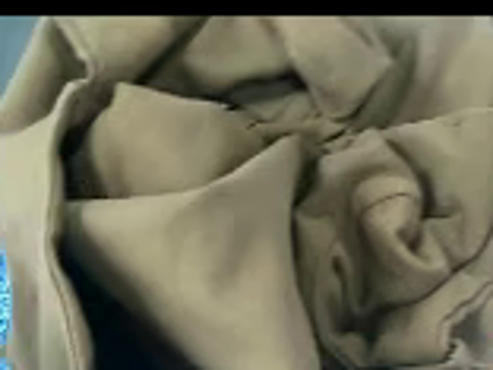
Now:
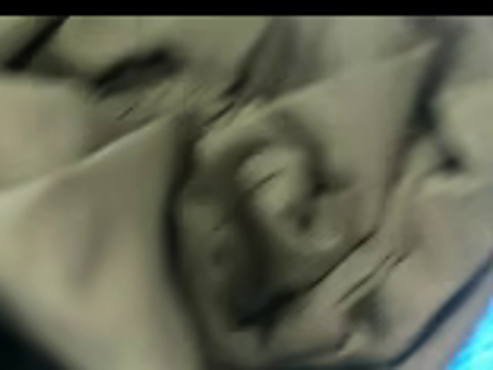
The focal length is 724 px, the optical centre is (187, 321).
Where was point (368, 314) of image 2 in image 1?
[467, 332]
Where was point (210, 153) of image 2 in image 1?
[331, 172]
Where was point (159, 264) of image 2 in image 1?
[290, 270]
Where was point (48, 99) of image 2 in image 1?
[193, 112]
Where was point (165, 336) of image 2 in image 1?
[293, 336]
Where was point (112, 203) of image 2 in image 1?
[252, 211]
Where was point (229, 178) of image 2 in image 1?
[345, 196]
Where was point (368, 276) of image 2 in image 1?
[471, 298]
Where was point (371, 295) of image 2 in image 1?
[473, 315]
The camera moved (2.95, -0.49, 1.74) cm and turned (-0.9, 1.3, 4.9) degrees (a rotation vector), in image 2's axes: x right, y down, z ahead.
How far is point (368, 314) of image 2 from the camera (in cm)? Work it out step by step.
In image 1: (467, 332)
Lens distortion: small
With the camera's turn undone = (467, 332) rotated by (0.9, -1.3, -4.9) degrees = (448, 298)
Disparity in x = 448 − 368 = 80 px
Pixels from centre = 448 − 187 = 261 px
Depth = (focal length × move right − pixels from centre × move ahead) / disparity = (724 × 2.95 − 261 × 1.74) / 80 = (2135.8 − 454.14) / 80 = 1681.66 / 80 = 21.0 cm
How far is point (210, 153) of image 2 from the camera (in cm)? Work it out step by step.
In image 1: (331, 172)
Lens distortion: small
With the camera's turn undone = (331, 172) rotated by (0.9, -1.3, -4.9) degrees = (301, 150)
Disparity in x = 301 − 210 = 91 px
Pixels from centre = 301 − 187 = 114 px
Depth = (focal length × move right − pixels from centre × move ahead) / disparity = (724 × 2.95 − 114 × 1.74) / 91 = (2135.8 − 198.36) / 91 = 1937.44 / 91 = 21.3 cm
